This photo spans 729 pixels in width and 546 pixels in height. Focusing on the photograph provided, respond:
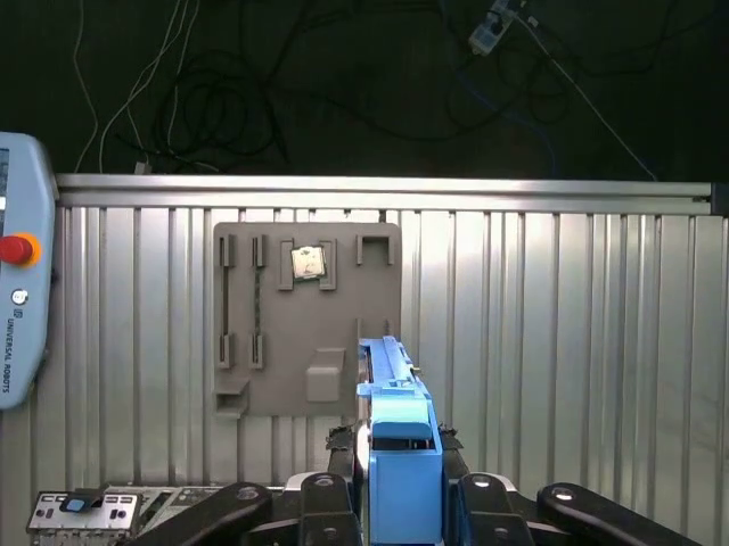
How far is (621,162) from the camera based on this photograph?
1328 millimetres

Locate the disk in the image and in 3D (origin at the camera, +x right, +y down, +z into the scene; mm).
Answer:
(404, 477), at (11, 56, 125)

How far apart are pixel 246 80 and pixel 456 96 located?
0.614 metres

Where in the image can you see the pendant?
(23, 273)

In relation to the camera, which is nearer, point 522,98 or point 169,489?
point 169,489

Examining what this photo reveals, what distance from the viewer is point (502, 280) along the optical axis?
514 mm

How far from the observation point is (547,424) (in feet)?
1.692

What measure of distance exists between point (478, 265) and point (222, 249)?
0.285m

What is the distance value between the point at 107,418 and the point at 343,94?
1081 millimetres

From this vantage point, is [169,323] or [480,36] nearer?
[169,323]

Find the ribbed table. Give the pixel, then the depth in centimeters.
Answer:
[547,340], 51.5 centimeters

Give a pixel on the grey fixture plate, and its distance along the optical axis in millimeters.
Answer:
[309, 323], 505 millimeters

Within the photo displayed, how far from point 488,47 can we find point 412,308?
109.6 cm

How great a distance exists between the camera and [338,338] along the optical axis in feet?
1.659

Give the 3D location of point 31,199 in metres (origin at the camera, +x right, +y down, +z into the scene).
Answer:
(-0.350, -0.083, 0.469)

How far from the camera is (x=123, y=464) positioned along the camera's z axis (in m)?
0.515

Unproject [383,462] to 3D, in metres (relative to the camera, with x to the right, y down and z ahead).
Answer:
(0.005, 0.052, 0.126)

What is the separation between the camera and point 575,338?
1.689ft

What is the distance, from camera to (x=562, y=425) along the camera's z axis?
51.6 cm

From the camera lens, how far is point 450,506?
0.392 ft
